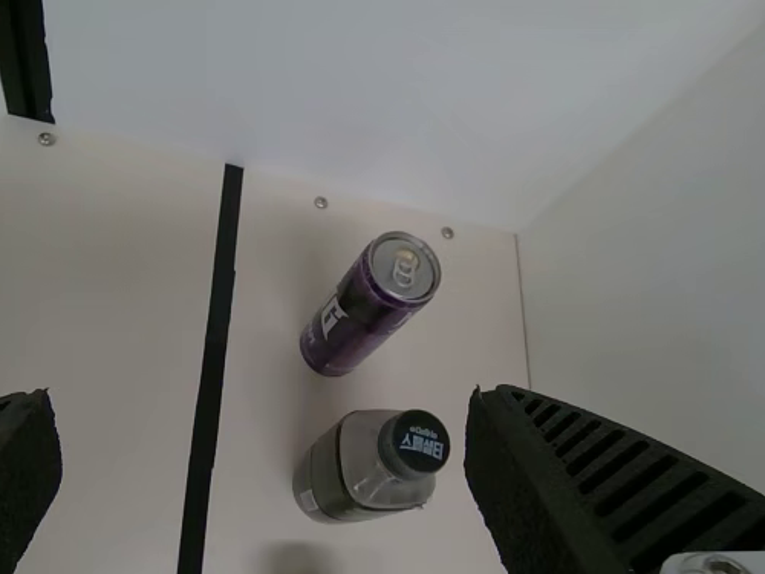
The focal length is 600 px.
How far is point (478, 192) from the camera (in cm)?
60.1
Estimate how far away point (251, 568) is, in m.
0.455
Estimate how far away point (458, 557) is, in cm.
51.0
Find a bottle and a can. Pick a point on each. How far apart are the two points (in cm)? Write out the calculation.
Bottle: at (371, 467), depth ≈ 36.5 cm
Can: at (393, 279), depth ≈ 40.3 cm
Gap in the image plane ≈ 12.1 cm
Depth gap = 40.3 - 36.5 = 3.8 cm
Distance = √(gap in the image plane² + depth gap²) = √(12.1² + 3.8²) = 12.7 cm
